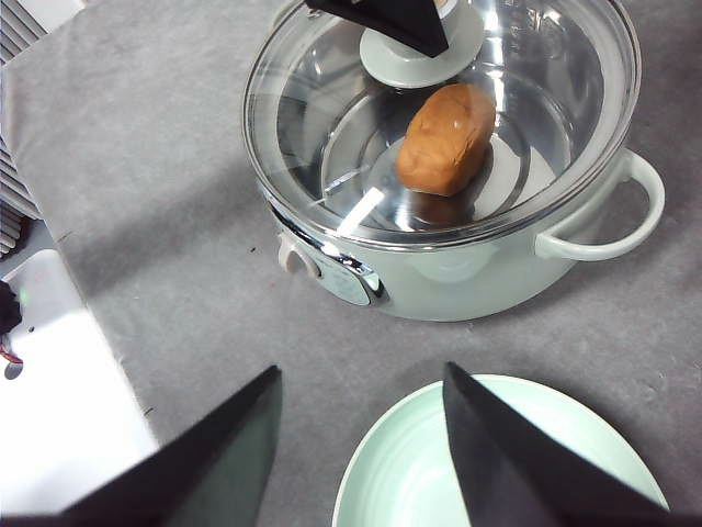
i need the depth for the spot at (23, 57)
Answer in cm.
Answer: 65.8 centimetres
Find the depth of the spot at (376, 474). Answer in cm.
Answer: 33.6 centimetres
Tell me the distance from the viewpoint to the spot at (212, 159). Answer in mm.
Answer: 507 millimetres
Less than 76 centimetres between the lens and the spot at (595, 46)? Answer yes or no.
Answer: yes
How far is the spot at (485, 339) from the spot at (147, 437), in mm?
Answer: 276 millimetres
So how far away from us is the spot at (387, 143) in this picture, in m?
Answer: 0.427 metres
